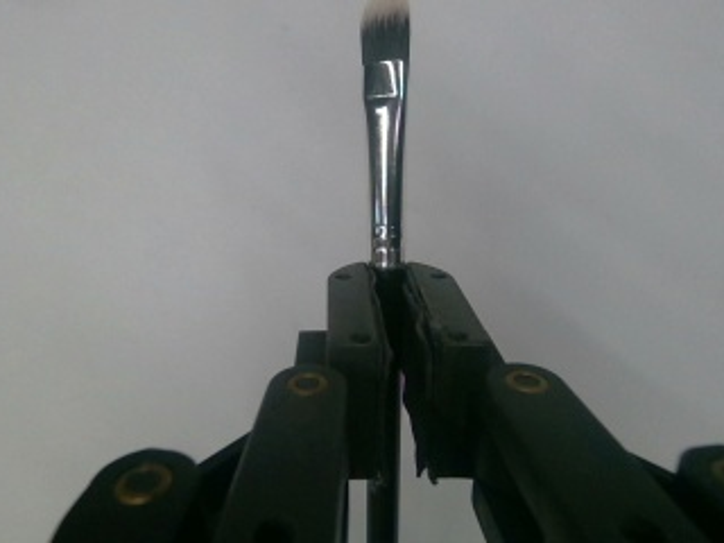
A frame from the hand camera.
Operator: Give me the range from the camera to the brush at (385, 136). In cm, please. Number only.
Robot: 8.1
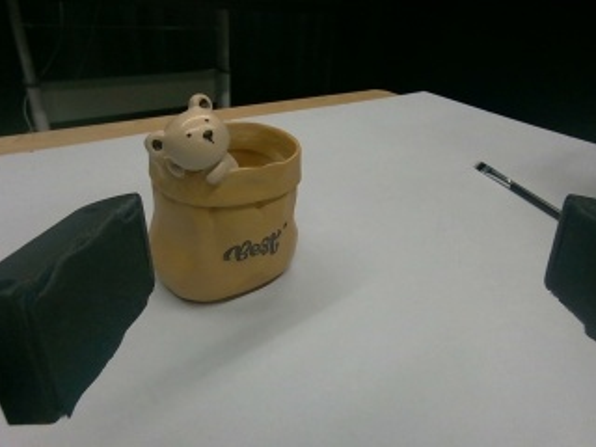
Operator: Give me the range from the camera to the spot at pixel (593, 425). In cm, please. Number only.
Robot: 17.0
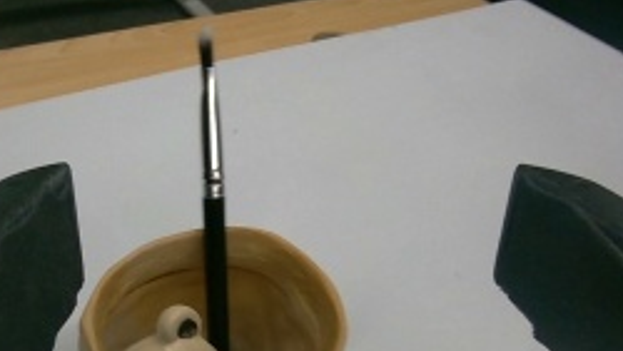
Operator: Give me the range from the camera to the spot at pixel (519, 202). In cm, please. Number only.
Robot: 9.7
